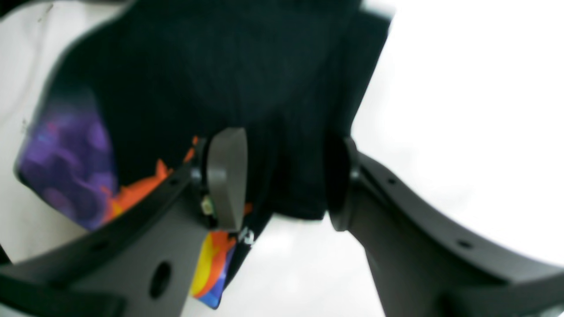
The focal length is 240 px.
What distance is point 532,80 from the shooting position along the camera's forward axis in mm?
206

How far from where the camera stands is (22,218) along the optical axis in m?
0.210

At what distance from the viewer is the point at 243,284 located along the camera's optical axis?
0.619 ft

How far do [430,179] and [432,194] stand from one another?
1.2cm

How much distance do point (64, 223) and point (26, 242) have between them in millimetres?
38

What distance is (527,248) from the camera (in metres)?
0.186

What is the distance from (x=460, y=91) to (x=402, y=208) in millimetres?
201

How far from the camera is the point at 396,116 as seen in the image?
21.0cm

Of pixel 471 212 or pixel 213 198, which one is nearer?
pixel 213 198

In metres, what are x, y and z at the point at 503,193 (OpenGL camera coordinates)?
(0.180, -0.028, -0.194)

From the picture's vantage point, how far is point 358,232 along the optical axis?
0.297 feet

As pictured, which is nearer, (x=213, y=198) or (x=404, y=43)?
(x=213, y=198)

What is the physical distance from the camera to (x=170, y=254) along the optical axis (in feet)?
0.233

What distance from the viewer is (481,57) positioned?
0.212 m

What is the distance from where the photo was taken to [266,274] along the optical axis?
18.9cm

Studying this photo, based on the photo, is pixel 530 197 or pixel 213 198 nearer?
pixel 213 198

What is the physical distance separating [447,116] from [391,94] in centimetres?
5.1

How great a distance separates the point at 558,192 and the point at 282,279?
0.770ft

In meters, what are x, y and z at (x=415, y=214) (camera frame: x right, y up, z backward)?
(0.035, -0.015, -0.063)

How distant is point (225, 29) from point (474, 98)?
0.217m

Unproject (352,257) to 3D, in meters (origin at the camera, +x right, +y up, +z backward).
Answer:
(0.055, -0.077, -0.189)
